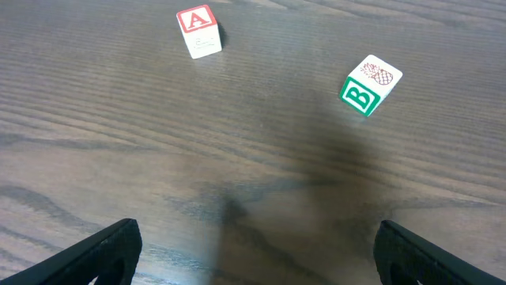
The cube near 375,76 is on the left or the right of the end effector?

Right

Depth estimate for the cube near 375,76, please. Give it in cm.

Roughly 19.2 cm

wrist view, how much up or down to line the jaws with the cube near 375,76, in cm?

Up by 3.2 cm

